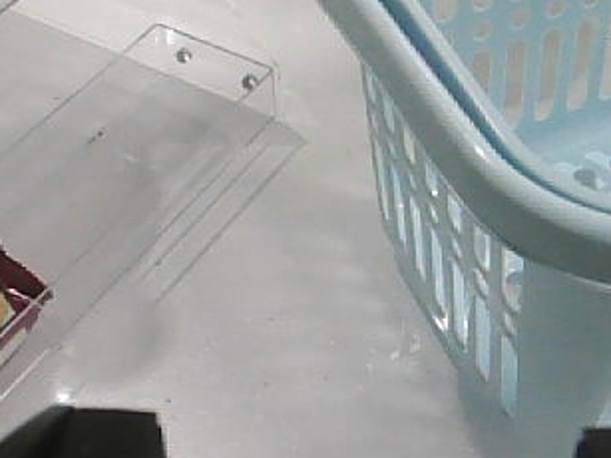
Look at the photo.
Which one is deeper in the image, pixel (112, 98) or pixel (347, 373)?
Looks like pixel (112, 98).
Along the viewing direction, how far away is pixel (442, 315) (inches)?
Around 16.6 inches.
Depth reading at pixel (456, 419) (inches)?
Pixel (456, 419) sits about 16.2 inches away.
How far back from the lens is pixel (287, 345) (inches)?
It's about 17.4 inches away.
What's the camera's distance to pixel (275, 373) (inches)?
Approximately 17.0 inches.
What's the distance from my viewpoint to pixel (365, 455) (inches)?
15.8 inches from the camera.
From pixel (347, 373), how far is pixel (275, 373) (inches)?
1.3 inches or so.
